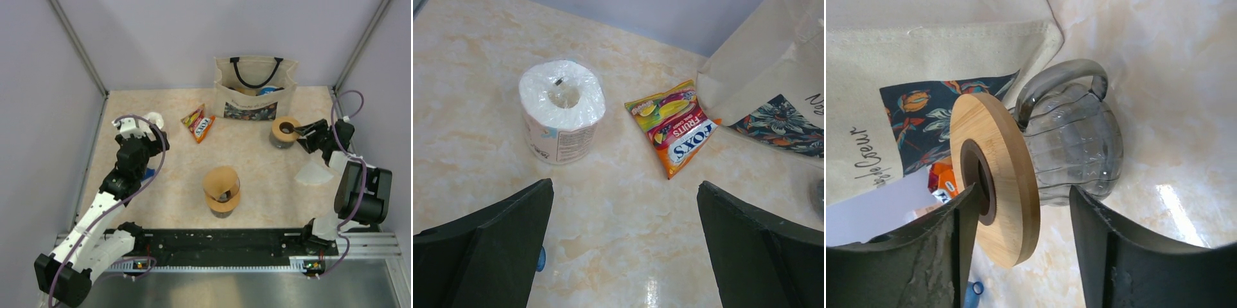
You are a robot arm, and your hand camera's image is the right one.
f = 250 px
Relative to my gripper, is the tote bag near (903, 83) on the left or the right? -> From what I can see, left.
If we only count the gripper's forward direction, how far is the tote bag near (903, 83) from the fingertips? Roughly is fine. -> Looks like 0.10 metres.
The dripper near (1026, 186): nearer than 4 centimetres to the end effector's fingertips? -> Yes
